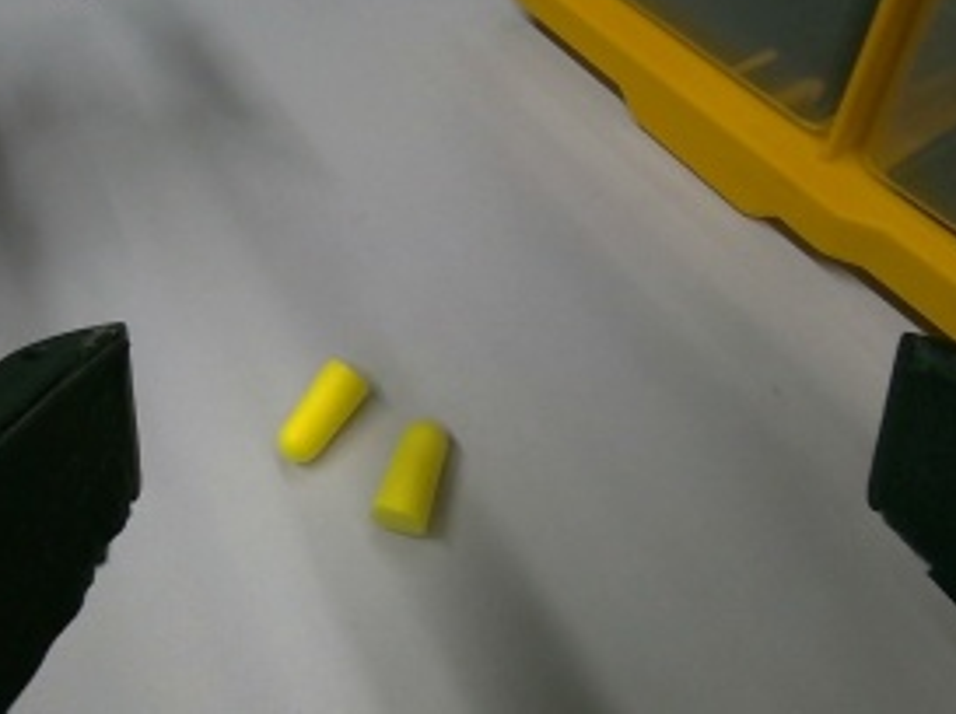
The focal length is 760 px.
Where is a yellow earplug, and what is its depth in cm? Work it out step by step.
Pixel: (337, 393)
Edges: (287, 458), (352, 371)
Size in the image = √((352 − 287)² + (458 − 371)²) = 109 px
True size ≈ 2.5 cm
Distance from the camera = focal length × true size / size in the image = 760 × 2.5 / 109 = 17.4 cm
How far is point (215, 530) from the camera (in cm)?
17.5
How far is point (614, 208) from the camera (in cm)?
21.8
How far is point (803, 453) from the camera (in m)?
0.17
